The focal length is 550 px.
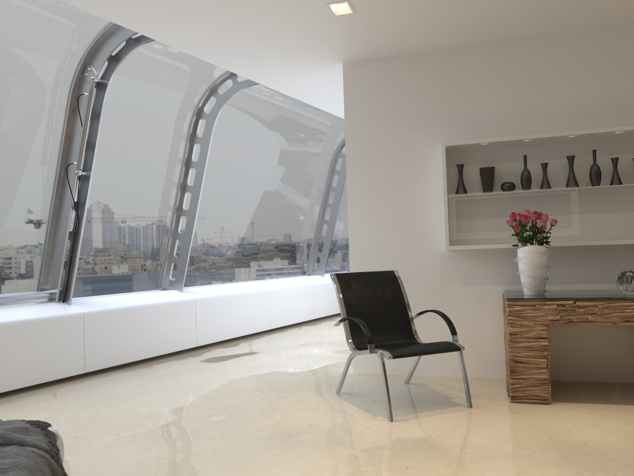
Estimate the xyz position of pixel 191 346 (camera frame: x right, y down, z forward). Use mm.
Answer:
(-1489, 1276, 6487)

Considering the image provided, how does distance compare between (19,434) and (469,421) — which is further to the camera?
(469,421)

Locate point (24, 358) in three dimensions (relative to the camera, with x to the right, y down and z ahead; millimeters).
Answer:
(-2523, 1039, 4735)

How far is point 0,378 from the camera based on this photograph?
455cm

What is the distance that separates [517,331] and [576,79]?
7.24 feet

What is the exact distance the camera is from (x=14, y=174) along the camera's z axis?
4.91 m

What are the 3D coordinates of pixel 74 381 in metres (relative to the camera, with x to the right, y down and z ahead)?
(-2.27, 1.34, 5.14)

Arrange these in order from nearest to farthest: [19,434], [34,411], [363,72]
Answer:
[19,434] → [34,411] → [363,72]

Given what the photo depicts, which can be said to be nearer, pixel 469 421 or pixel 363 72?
pixel 469 421

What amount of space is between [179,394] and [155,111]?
3.15m

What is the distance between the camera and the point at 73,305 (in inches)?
212

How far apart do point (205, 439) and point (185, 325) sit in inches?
124

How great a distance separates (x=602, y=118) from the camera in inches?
177

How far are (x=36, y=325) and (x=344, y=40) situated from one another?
364 cm

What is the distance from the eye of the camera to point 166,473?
9.42ft

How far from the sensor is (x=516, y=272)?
424 cm

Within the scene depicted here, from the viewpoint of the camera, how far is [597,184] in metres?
4.35

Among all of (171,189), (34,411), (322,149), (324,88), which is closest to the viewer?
(34,411)

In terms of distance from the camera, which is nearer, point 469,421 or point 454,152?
point 469,421

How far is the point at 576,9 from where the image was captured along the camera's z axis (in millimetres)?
4162

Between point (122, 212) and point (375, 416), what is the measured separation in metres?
3.73

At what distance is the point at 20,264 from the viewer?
517 centimetres

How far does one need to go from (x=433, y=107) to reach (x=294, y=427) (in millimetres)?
2996
